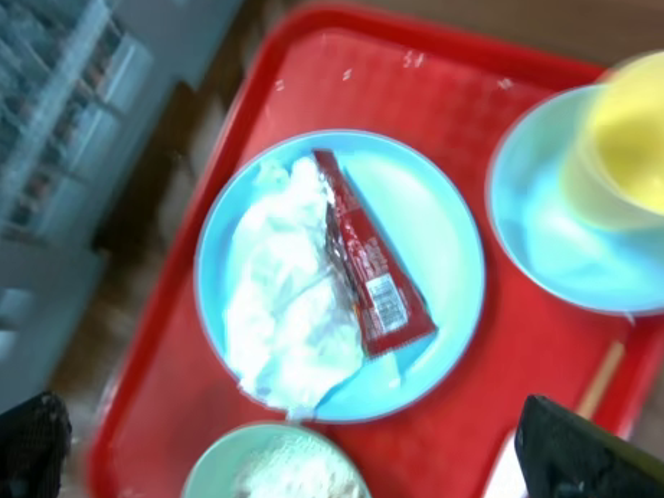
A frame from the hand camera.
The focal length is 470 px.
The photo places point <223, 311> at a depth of 33.0 cm.
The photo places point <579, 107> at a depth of 26.6 cm.
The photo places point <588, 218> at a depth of 26.1 cm.
